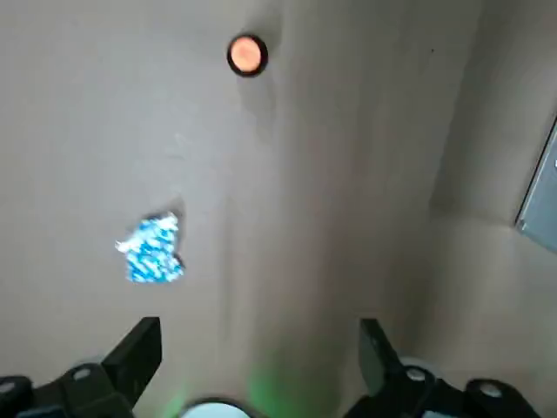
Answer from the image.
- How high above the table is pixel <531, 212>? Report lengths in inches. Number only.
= 1.0
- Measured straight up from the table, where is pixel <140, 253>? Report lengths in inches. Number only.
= 0.7
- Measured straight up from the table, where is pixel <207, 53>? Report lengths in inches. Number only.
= 0.0
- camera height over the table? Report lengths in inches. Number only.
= 18.4
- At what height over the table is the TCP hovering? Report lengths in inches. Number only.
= 13.5
